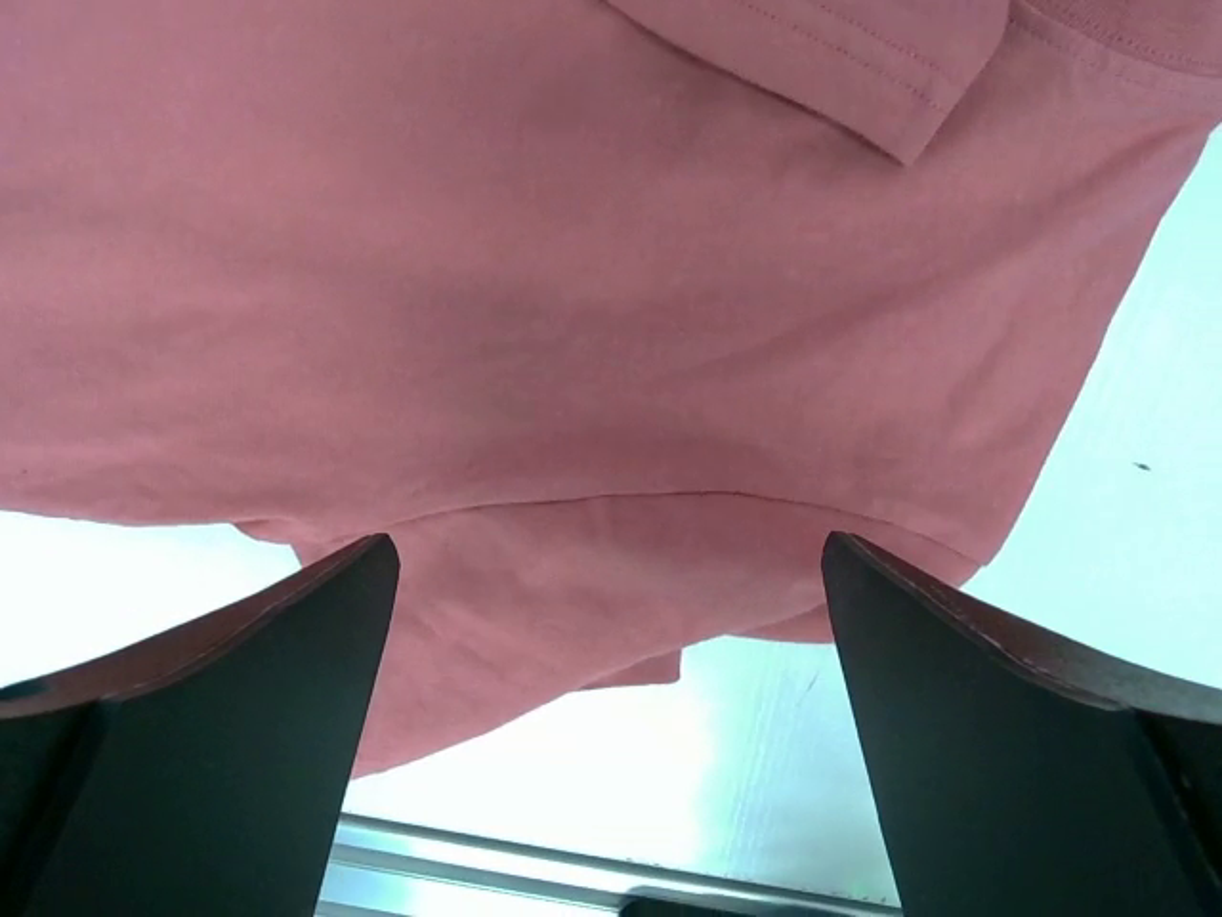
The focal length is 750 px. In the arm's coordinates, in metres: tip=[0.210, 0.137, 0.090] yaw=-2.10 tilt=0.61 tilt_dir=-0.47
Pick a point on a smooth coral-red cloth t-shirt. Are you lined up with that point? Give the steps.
Smooth coral-red cloth t-shirt: pixel (573, 287)
Going straight down, the gripper lands at: (620, 464)
Offset right in the picture ≈ -0.013 m
Offset up in the picture ≈ 0.050 m
Picture right, in the arm's axes = (cos(yaw), sin(yaw)) = (cos(-2.10), sin(-2.10)) = (-0.505, -0.863)
Picture up, in the arm's axes = (-sin(yaw), cos(yaw)) = (0.863, -0.505)
Move = offset right × picture right + offset up × picture up = -0.013 × (-0.505, -0.863) + 0.050 × (0.863, -0.505) = (0.050, -0.014) m
Goal = tip + move = (0.210, 0.137) + (0.050, -0.014) = (0.260, 0.123) m
Length of the move = √(0.050² + (-0.014)²) = 0.052 m
Lined up (within 0.02 m)? 0.052 ≥ 0.02, so no
